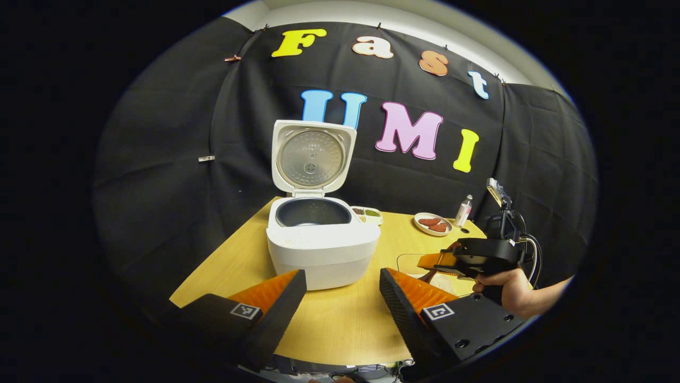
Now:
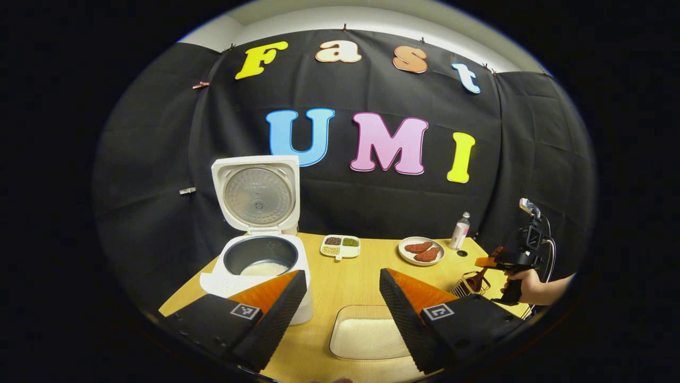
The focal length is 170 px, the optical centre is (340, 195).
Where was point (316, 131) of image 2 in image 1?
[348, 112]
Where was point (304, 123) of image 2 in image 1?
[338, 103]
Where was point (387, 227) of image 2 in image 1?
[399, 203]
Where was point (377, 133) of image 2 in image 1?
[401, 120]
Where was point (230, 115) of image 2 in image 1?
[262, 88]
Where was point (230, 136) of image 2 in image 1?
[260, 109]
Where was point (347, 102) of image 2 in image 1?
[377, 91]
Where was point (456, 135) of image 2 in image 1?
[464, 131]
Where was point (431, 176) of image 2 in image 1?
[440, 162]
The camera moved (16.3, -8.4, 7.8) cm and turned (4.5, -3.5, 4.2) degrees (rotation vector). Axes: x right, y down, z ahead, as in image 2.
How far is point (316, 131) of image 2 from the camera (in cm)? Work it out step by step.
In image 1: (348, 112)
Lens distortion: too large to triangulate
Depth ≈ 70.2 cm
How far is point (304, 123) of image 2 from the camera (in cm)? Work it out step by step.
In image 1: (338, 103)
Lens distortion: too large to triangulate
Depth ≈ 69.6 cm
